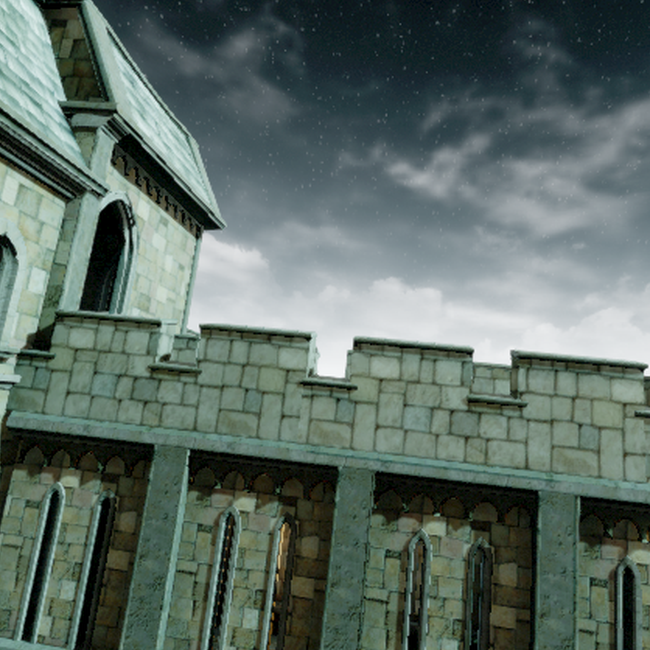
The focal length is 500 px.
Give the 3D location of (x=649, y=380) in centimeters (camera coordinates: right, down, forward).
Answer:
(714, 120, 1065)

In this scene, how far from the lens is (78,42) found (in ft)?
36.7

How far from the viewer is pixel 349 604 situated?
798 centimetres

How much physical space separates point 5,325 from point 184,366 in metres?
3.23

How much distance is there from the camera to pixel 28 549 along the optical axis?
9105mm

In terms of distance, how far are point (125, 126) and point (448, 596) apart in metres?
11.1

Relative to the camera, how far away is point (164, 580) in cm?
844

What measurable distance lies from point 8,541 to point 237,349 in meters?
5.21

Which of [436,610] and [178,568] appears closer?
[436,610]

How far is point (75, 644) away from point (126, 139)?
9899 mm

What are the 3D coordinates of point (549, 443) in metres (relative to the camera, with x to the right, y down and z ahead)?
(3.65, 1.91, 7.97)

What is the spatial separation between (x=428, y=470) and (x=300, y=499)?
221 centimetres

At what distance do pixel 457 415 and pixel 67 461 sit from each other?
6.94 meters

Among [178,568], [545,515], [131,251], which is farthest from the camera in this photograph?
[131,251]

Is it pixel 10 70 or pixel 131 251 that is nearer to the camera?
pixel 10 70

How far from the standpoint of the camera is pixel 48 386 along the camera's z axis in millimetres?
9331

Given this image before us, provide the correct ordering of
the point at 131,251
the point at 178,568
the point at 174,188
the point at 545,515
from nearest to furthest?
the point at 545,515, the point at 178,568, the point at 131,251, the point at 174,188

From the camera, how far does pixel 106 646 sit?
8653mm

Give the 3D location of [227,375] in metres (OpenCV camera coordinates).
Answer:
(-1.68, 0.87, 8.90)

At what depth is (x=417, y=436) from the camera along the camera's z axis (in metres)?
8.27

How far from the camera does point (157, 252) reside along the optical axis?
14.2 metres

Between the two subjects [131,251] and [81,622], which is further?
[131,251]

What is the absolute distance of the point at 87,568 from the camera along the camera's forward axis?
8880 mm
